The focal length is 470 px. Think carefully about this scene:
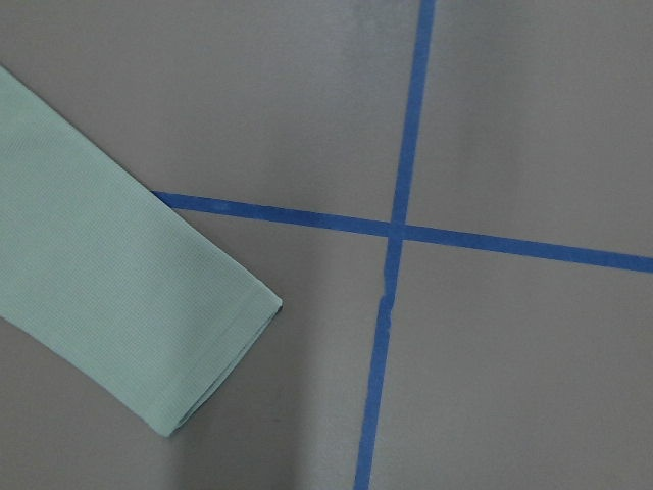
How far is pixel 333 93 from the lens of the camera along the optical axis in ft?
1.051

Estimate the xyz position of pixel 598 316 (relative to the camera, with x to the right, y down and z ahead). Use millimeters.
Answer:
(180, 49, 313)

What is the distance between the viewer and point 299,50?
0.321 m

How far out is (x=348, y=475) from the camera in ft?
1.058

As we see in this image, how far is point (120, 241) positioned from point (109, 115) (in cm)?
8.8

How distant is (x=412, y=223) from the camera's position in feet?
1.044

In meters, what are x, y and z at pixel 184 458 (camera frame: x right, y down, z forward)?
(-0.100, 0.150, 0.329)

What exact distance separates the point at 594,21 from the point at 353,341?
267 mm

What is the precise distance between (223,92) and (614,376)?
32.5cm

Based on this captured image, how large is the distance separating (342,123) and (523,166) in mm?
125

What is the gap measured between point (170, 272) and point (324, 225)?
0.112 metres

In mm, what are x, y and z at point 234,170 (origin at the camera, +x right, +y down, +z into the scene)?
(-64, -50, 324)

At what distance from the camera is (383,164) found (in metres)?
0.319

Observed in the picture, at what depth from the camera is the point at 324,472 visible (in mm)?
323

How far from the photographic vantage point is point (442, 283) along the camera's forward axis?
31.8cm

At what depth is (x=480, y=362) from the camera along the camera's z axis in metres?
0.317

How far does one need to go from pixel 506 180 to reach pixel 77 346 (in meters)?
0.316

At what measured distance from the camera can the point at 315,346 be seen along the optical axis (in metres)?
0.323

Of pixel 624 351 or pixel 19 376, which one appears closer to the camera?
pixel 624 351
